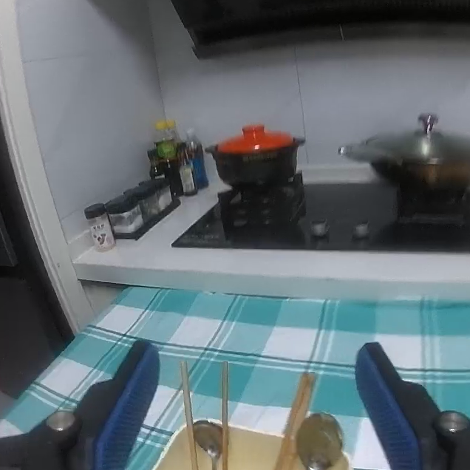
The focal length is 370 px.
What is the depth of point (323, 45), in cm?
97.6
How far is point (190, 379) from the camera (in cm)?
53.5
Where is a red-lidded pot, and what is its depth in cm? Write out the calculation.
Pixel: (260, 156)
Endpoints: (213, 157), (296, 154)
Span in pixels = √((296 - 213)² + (157 - 154)²) = 83 px
Actual span ≈ 20.3 cm
Distance from the camera = focal length × actual span / span in pixels = 370 × 20.3 / 83 = 90.5 cm
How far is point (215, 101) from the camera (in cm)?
116.0
